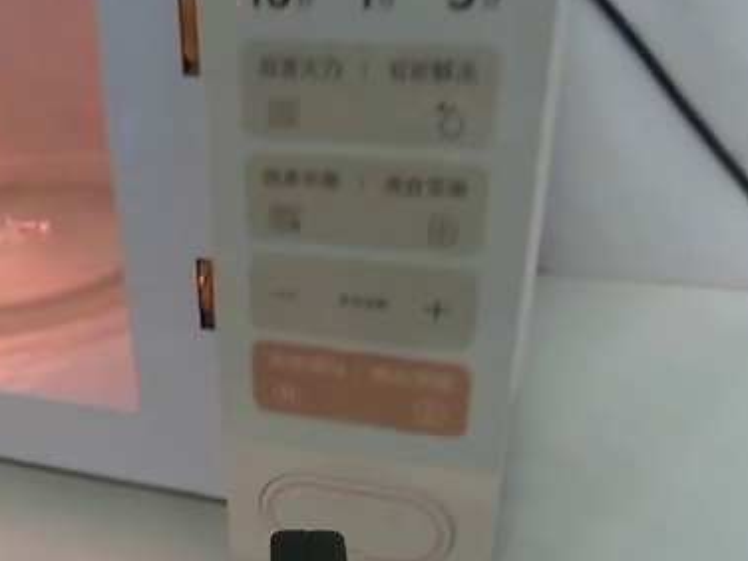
- Sanity check: how long is the orange-red key really? Answer in metres. Round it. Number only.
= 0.06
- I'd like the distance from the camera to the wide cream button. Answer in metres. Round it. Number only.
= 0.24
